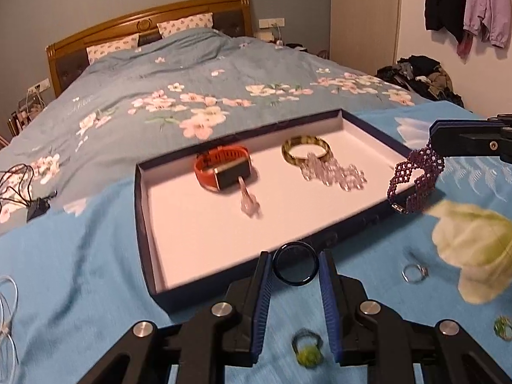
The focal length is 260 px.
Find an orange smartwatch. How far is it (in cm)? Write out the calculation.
Position in the image: (218, 169)
Opposite edges: (197, 178), (249, 156)
Apparent size = sqrt((249 - 197)**2 + (178 - 156)**2) = 56 px
True size ~ 6.2 cm
Depth = focal length * true size / apparent size = 260 * 6.2 / 56 = 28.8 cm
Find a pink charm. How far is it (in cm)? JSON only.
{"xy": [249, 204], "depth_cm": 25.7}
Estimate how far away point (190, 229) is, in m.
0.23
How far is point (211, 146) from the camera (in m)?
0.31
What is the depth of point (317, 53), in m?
2.48
